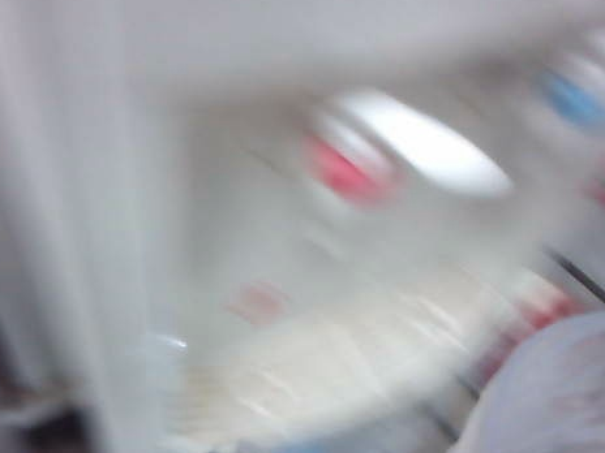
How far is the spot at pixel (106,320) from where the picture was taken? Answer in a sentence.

The depth is 0.206 m.

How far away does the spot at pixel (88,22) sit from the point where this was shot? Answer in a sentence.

The camera is 0.126 m from the spot at pixel (88,22).

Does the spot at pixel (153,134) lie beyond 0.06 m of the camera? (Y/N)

Y

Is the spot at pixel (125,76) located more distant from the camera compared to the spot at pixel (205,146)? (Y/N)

N

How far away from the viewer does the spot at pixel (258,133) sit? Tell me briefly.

Somewhere near 0.184 m.

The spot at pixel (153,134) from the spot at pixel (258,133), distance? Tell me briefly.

Roughly 0.038 m in a straight line.

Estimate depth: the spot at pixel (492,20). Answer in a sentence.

It's 0.190 m away.

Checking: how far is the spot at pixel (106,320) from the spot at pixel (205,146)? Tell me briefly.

Just about 0.076 m.

